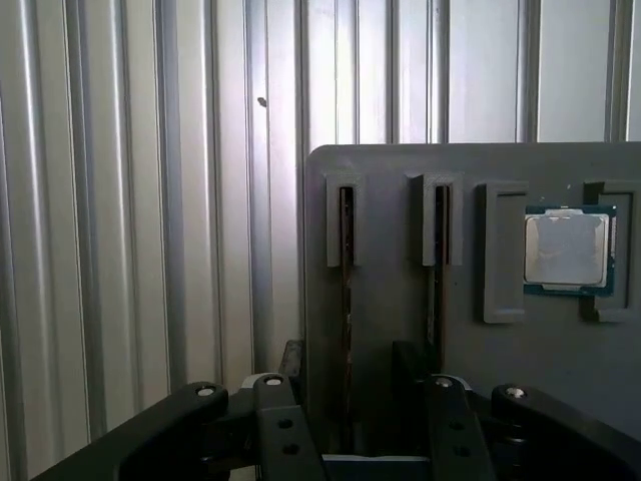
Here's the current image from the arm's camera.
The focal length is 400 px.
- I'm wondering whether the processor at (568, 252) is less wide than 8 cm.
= Yes.
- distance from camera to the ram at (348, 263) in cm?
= 16.0
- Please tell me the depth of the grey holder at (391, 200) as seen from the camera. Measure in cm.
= 16.6
